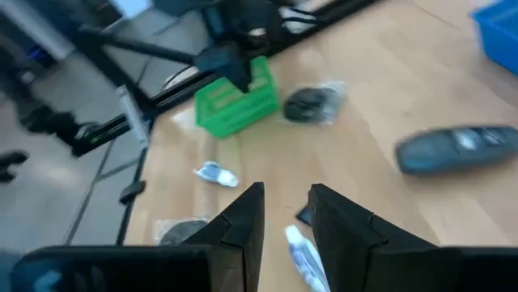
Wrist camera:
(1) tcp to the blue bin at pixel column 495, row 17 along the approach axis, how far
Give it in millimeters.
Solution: 259mm
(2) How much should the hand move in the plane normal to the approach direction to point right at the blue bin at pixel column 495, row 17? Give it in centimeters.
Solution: 27.6cm right; 9.3cm up
